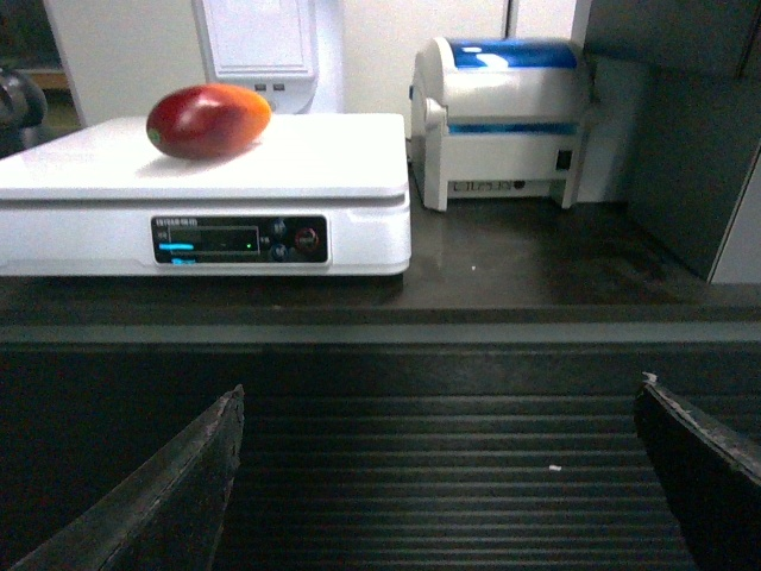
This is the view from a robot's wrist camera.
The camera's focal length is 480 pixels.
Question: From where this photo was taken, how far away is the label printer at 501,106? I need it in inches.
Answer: approximately 18.9 in

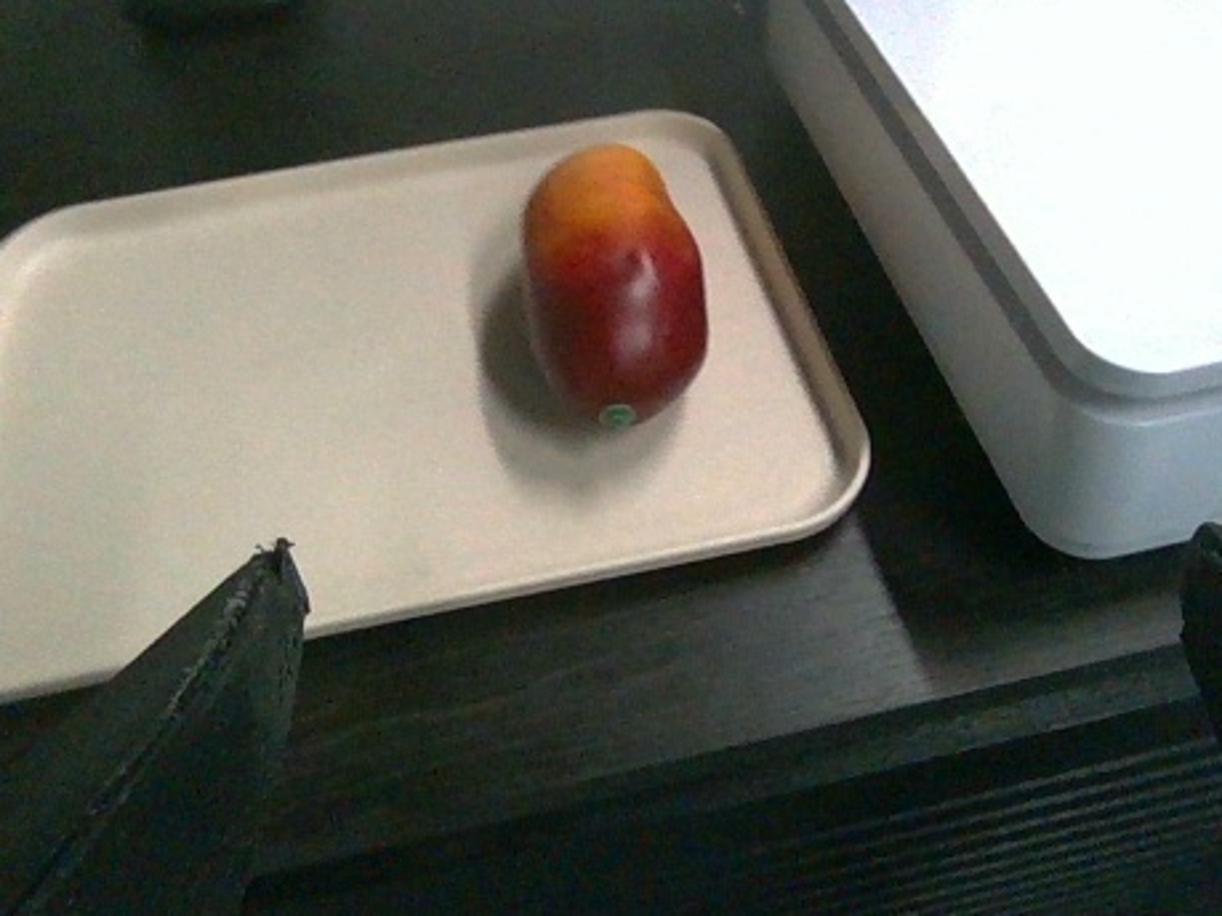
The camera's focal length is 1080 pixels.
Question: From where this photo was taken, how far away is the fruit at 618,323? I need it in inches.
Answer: approximately 12.8 in

